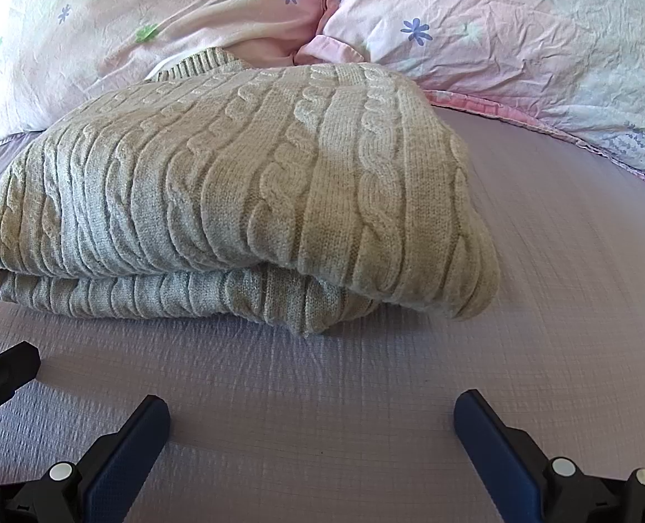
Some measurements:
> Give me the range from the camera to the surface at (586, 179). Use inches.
~8.4 inches
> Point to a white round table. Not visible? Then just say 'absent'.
absent
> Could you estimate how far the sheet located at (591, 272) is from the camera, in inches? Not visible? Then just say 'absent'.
~5.6 inches
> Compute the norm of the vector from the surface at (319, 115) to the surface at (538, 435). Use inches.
~5.3 inches
